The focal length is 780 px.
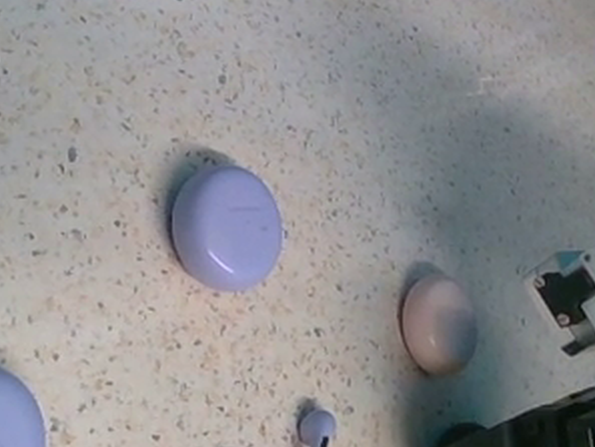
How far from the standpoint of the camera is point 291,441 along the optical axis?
0.330 m

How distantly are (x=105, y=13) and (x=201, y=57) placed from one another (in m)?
0.048

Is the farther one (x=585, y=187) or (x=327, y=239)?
(x=585, y=187)

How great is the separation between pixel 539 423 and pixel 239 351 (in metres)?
0.127

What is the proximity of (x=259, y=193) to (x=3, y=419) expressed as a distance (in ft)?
0.420

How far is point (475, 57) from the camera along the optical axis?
1.684 feet

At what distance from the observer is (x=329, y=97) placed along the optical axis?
1.275 ft

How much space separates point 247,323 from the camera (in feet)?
1.060

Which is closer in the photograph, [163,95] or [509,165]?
[163,95]

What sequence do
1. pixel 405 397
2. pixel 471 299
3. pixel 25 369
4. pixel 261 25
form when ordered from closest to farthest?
pixel 25 369 → pixel 261 25 → pixel 405 397 → pixel 471 299

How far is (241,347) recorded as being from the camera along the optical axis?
318 millimetres

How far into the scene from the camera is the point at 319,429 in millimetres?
328

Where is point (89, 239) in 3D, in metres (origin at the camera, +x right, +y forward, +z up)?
(-0.072, 0.276, -0.005)

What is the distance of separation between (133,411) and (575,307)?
0.613ft

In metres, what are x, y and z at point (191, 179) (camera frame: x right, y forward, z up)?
(-0.040, 0.300, 0.017)

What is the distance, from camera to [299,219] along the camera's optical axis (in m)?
0.357

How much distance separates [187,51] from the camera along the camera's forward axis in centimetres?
32.5

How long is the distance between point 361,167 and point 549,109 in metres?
0.253

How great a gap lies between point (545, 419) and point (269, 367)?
115 millimetres

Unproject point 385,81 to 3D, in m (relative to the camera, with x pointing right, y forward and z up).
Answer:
(0.049, 0.429, 0.079)

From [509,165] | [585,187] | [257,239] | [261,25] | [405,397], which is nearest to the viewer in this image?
[257,239]

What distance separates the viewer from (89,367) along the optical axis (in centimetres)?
26.9

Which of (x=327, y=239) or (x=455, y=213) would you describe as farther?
(x=455, y=213)
